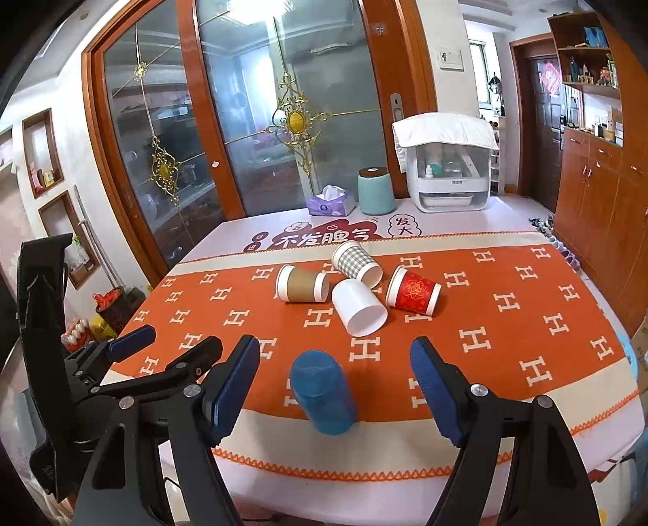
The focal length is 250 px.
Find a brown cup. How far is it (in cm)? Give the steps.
Location: (303, 284)
Endpoints: (276, 282), (329, 286)
Size in the image = √((329 − 276)² + (286 − 282)²) = 53 px
Real size ≈ 9.7 cm
Distance = focal length × real size / size in the image = 250 × 9.7 / 53 = 45.8 cm
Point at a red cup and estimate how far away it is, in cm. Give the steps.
Location: (413, 292)
Endpoints: (406, 311), (419, 275)
Size in the image = √((419 − 406)² + (311 − 275)²) = 38 px
Real size ≈ 6.2 cm
Distance = focal length × real size / size in the image = 250 × 6.2 / 38 = 40.8 cm
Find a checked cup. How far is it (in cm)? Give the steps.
Location: (357, 263)
Endpoints: (338, 247), (376, 285)
Size in the image = √((376 − 338)² + (285 − 247)²) = 54 px
Real size ≈ 10.4 cm
Distance = focal length × real size / size in the image = 250 × 10.4 / 54 = 48.1 cm
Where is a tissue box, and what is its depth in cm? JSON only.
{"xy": [331, 201], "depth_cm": 77.4}
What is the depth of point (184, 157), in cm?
88.5
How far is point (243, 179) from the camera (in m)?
0.900
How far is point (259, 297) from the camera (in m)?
0.517
